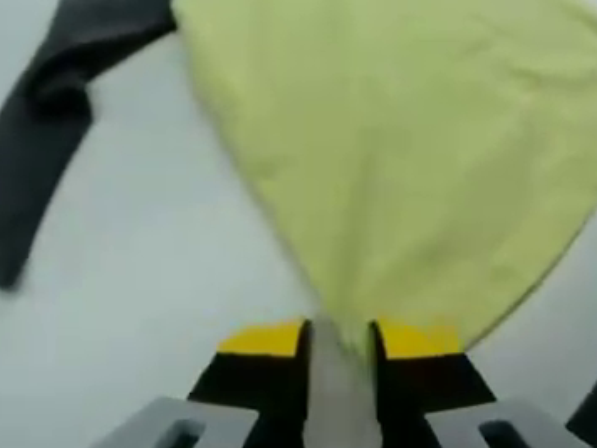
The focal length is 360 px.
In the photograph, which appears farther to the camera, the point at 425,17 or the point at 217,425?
the point at 425,17

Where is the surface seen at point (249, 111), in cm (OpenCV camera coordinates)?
(-2.4, -5.3, 16.4)

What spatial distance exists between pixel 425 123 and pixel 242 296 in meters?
0.115

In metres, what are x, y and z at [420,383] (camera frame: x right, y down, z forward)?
(0.028, 0.040, 0.078)

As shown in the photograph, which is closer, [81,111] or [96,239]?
[96,239]

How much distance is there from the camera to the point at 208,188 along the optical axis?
15.2cm

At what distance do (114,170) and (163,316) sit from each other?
75 mm

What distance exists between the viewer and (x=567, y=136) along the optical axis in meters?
0.154

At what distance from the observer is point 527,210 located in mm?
140

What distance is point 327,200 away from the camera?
0.146m

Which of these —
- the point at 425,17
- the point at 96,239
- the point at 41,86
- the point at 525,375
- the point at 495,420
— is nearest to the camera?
the point at 495,420

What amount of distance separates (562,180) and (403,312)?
11.0 centimetres

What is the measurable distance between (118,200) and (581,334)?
0.717 ft

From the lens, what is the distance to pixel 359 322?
0.418 ft

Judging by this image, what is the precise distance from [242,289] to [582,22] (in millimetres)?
336

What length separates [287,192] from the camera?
14.8 cm

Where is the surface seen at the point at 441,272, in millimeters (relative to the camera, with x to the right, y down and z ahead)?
(56, 20, 132)

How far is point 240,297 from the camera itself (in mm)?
134

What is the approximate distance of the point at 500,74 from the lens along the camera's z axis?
17.2 centimetres

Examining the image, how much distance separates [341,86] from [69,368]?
0.611ft

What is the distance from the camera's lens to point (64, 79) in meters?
0.167

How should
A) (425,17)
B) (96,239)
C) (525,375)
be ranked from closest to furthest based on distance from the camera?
(525,375)
(96,239)
(425,17)

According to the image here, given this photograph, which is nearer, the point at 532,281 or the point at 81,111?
the point at 532,281
